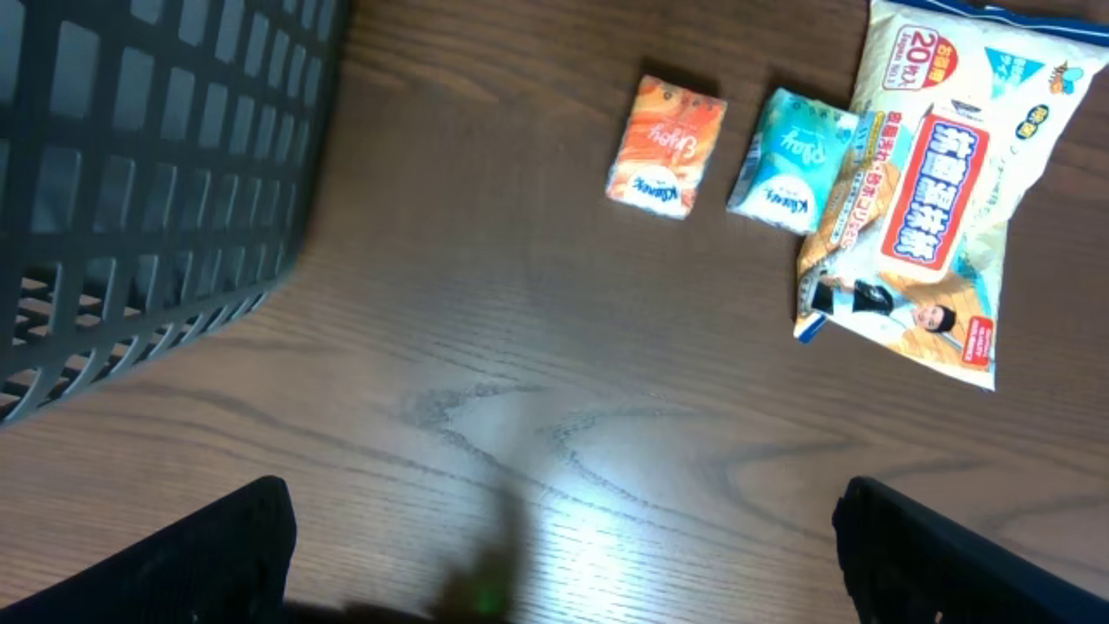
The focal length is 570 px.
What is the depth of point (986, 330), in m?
0.327
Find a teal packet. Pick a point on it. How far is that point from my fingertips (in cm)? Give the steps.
Where the fingertips would meet: pixel (554, 512), depth ≈ 9.5 cm
Teal packet: pixel (806, 130), depth ≈ 32.5 cm
Forward = object depth − fingertip depth = 32.5 − 9.5 = 23.0 cm
Right of the fingertips ≈ 14.4 cm
Down from the fingertips ≈ -14.0 cm
Straight-line distance = √(forward² + right² + down²) = √(23.0² + 14.4² + (-14.0)²) = 30.5 cm
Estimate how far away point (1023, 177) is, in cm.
32.9
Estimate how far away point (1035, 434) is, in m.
0.374
